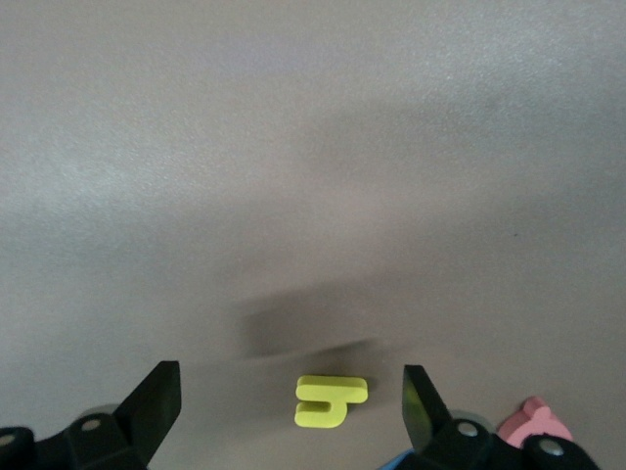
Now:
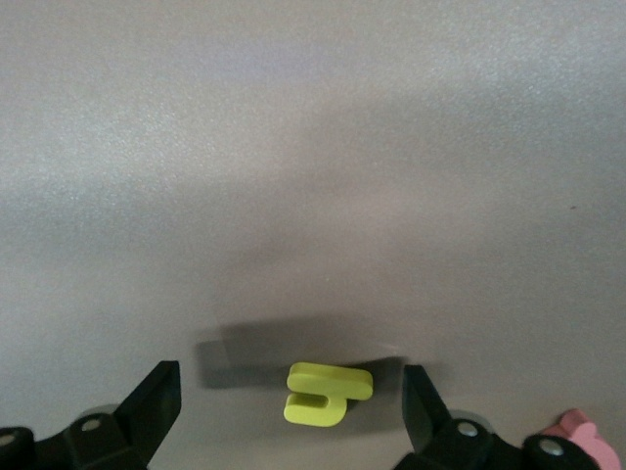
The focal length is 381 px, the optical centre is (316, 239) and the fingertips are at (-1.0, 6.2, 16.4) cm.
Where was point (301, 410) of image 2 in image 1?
[309, 415]
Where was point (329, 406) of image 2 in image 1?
[332, 410]
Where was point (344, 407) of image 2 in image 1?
[345, 410]
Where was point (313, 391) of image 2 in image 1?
[318, 398]
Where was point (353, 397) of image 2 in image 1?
[352, 401]
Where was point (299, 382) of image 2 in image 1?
[306, 392]
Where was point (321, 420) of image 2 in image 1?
[326, 423]
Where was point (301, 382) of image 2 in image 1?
[308, 392]
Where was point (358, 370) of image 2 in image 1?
[356, 377]
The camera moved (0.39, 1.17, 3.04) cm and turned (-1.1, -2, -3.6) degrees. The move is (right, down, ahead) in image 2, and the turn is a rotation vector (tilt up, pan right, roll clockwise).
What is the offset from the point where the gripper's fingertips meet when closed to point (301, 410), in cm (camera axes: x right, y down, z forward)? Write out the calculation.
Match in image 1: (309, 415)
Lens distortion: small
Without the rotation = (309, 415) rotated by (1.1, 2, 3.6) degrees = (312, 406)
Shift in x = 312 - 301 = 11 px
Pixels from centre = 312 - 316 = -4 px
Depth = (focal length * move right - pixels from centre * move ahead) / shift = (381 * 0.39 - (-4) * 3.04) / 11 = (148.59 - (-12.16)) / 11 = 160.75 / 11 = 14.6 cm
Right of the camera = (x - centre x) * depth / focal length = (301 - 316) * 14.6 / 381 = -0.6 cm
Down from the camera = (y - centre y) * depth / focal length = (410 - 239) * 14.6 / 381 = 6.6 cm
Offset = (right, down, depth) - fingertips = (-0.6, 6.6, 14.6) - (-1.0, 6.2, 16.4) = (0.4, 0.4, -1.8) cm
Between the fingers? yes
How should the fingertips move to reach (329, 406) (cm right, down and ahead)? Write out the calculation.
Match in image 1: (332, 410)
Lens distortion: small
Without the rotation = (332, 410) rotated by (1.1, 2, 3.6) degrees = (335, 403)
Shift in x = 335 - 329 = 6 px, too small to triangulate
Depth by eye: about 15.0 cm
Right of the camera = (x - centre x) * depth / focal length = (329 - 316) * 15.0 / 381 = 0.5 cm
Down from the camera = (y - centre y) * depth / focal length = (406 - 239) * 15.0 / 381 = 6.6 cm
Offset = (right, down, depth) - fingertips = (0.5, 6.6, 15.0) - (-1.0, 6.2, 16.4) = (1.5, 0.4, -1.4) cm
Between the fingers? yes
